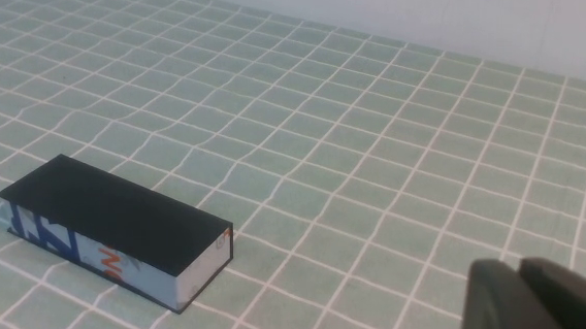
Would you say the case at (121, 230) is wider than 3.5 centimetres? yes
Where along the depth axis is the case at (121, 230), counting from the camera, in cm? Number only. 45.8
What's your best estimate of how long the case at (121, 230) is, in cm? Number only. 17.0
